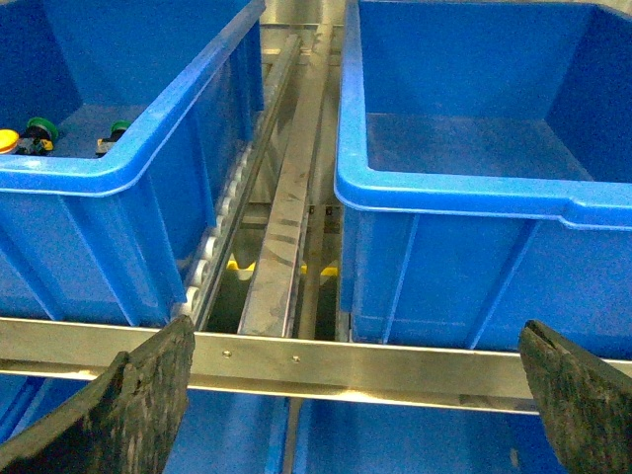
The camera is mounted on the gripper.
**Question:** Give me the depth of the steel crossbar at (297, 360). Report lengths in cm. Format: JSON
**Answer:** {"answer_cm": 29.8}

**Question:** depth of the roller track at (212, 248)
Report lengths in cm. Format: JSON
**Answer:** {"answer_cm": 39.0}

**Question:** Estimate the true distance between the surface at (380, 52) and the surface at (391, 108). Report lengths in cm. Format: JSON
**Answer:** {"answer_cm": 9.2}

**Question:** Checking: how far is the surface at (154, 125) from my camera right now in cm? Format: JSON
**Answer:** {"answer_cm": 25.0}

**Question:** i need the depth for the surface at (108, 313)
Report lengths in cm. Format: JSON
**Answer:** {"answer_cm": 31.8}

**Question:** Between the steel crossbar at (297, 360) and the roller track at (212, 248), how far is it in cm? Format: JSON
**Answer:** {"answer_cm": 15.3}

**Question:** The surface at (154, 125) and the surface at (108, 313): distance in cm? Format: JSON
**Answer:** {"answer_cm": 16.3}

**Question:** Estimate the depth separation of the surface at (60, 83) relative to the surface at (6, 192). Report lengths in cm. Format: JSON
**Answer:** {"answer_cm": 37.6}

